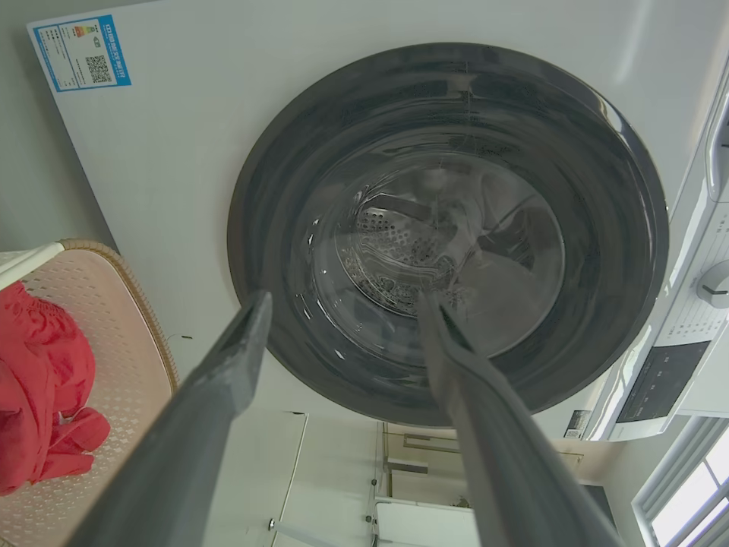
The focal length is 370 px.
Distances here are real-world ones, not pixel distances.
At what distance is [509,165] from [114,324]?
1.597 ft

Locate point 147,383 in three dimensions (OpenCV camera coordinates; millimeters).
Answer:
(-292, 148, 473)

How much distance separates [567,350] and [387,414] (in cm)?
25.9

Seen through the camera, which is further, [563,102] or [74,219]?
[74,219]

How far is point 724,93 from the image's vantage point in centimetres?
33.4

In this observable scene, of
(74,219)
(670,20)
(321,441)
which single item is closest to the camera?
(670,20)

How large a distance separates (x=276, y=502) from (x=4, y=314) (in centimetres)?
125.4

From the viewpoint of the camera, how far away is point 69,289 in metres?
0.392

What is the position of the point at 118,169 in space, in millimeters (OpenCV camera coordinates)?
(-310, -132, 448)

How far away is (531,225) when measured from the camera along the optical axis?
1.383ft

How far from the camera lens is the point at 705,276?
43.1cm

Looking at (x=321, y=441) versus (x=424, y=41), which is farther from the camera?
(x=321, y=441)

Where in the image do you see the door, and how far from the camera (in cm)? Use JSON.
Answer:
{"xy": [446, 227], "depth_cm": 46.3}

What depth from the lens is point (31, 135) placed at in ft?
1.390

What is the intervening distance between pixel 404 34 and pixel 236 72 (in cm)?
17.2

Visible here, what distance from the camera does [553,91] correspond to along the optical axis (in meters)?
0.324

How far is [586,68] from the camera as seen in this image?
0.336 metres

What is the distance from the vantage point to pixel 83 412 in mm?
410
